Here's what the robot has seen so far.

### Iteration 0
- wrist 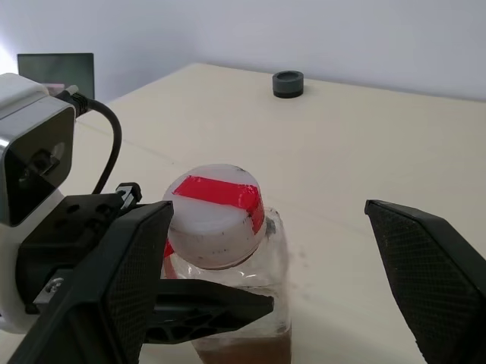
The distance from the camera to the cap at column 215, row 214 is 10.7 centimetres.
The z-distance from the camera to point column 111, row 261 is 6.3 centimetres.
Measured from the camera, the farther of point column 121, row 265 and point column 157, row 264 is point column 157, row 264.

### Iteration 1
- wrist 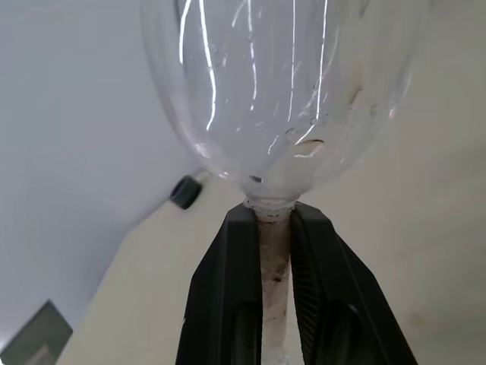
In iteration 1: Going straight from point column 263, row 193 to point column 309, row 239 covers 1.7 centimetres.
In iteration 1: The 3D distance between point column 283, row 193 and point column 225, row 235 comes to 2.0 centimetres.
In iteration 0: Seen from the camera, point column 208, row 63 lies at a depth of 81.6 centimetres.
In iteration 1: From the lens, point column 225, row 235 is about 7.3 centimetres away.
